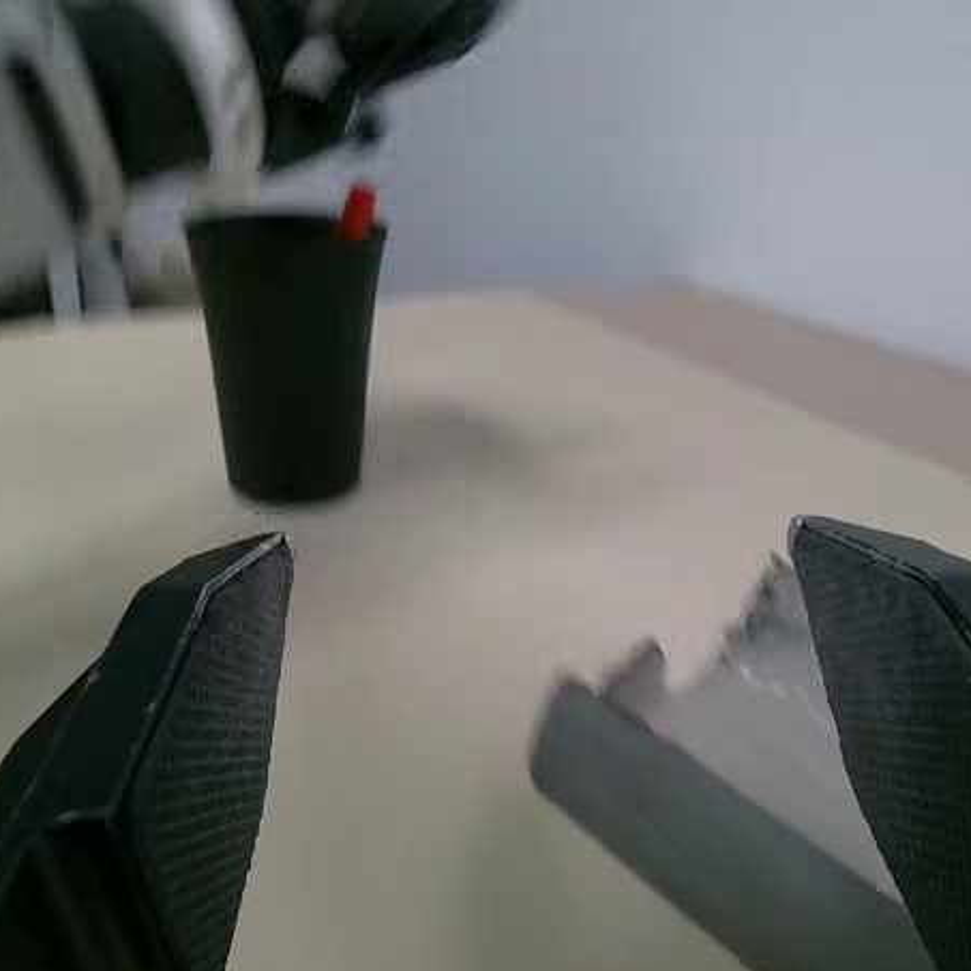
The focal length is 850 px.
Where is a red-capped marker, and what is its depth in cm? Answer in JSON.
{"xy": [359, 215], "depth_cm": 30.5}
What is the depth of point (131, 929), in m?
0.061
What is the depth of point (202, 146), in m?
0.229
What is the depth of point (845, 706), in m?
0.089
